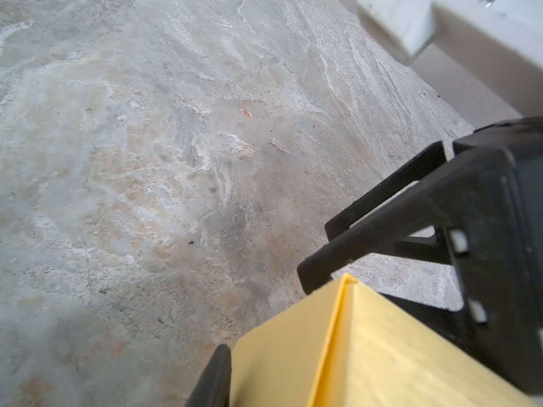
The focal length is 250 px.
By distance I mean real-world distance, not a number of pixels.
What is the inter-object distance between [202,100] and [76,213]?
0.430 feet

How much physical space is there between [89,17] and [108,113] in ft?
0.352

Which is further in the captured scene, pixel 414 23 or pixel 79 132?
pixel 79 132

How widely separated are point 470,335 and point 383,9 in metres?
0.109

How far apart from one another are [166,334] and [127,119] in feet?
0.473

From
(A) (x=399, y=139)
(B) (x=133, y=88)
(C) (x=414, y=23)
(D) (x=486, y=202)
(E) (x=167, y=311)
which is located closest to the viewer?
(D) (x=486, y=202)

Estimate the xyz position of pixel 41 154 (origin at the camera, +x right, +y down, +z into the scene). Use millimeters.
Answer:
(-143, -29, 150)

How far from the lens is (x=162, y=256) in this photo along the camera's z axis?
0.491ft

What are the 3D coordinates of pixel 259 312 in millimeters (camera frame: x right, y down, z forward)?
(-8, 64, 157)

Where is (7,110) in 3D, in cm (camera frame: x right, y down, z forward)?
(-17.0, -5.6, 15.5)

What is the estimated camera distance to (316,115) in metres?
0.276

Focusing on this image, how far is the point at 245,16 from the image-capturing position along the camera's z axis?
318 mm

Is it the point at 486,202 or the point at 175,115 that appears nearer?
the point at 486,202

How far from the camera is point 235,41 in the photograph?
0.935 ft

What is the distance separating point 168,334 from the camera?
0.435 feet

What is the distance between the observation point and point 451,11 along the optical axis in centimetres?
8.9

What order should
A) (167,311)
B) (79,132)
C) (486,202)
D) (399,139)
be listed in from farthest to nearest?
(399,139) > (79,132) > (167,311) > (486,202)

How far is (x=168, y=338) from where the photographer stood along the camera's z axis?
13.1cm

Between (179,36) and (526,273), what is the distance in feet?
0.975

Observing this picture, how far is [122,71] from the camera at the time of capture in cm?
20.5

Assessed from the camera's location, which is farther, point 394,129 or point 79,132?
point 394,129

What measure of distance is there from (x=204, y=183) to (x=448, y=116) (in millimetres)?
394

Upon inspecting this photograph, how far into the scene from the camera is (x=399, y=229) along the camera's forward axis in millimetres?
89
